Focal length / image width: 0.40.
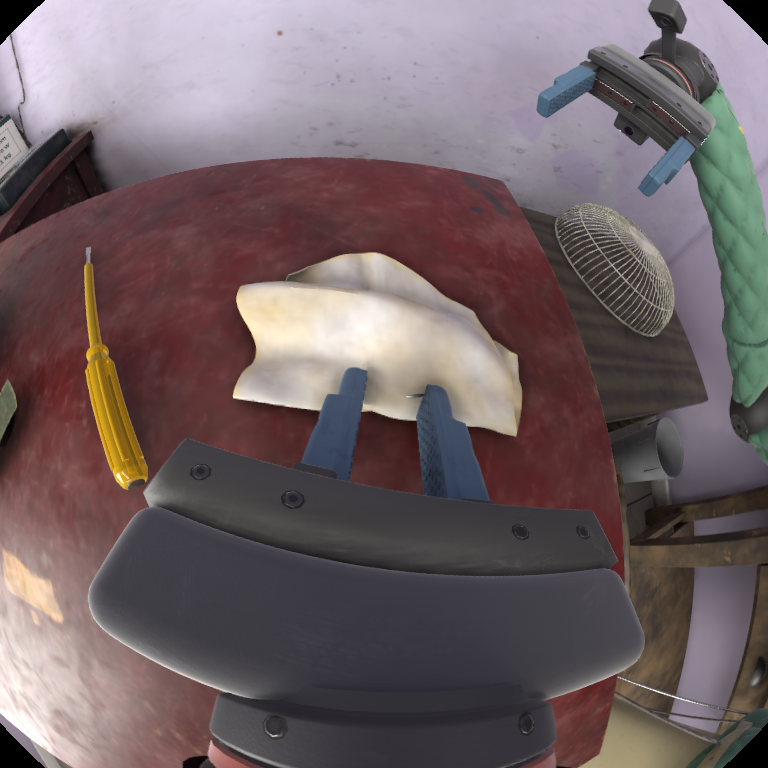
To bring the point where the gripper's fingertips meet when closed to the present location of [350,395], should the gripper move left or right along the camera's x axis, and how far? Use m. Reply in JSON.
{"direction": "left", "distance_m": 0.018}

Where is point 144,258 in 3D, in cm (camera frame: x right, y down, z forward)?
(-18.8, -9.8, 17.6)

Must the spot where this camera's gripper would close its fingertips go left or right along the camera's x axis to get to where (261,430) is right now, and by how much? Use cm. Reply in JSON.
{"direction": "left", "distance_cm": 6.7}

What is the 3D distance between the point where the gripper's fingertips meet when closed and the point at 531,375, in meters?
0.100

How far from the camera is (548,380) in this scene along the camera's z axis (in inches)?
7.43

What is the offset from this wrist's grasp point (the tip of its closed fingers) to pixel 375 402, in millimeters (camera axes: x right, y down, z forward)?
(-9, 4, 0)

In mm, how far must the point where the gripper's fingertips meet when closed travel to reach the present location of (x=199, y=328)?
124

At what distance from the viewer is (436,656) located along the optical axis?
0.033 meters

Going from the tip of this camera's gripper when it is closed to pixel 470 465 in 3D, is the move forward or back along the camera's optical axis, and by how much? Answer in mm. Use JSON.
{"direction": "back", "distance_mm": 54}

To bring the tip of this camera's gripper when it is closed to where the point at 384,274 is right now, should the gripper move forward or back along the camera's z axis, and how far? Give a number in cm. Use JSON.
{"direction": "forward", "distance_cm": 3.3}

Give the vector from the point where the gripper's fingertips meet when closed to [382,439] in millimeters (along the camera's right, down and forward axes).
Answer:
(-5, 24, 5)

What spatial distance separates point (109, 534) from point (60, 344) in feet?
0.490

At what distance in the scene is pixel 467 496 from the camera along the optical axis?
0.278 feet

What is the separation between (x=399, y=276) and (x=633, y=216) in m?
1.100

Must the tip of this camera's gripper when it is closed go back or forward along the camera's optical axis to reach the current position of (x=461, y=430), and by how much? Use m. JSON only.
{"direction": "back", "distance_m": 0.036}

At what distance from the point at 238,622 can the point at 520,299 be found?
0.786 ft

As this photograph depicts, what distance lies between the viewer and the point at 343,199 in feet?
0.735

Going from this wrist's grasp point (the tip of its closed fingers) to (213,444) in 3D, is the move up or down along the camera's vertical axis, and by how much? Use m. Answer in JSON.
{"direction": "down", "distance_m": 0.027}

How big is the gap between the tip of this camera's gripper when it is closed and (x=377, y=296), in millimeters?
49

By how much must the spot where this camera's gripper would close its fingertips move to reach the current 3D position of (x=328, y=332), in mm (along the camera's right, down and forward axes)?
(-33, -32, 4)
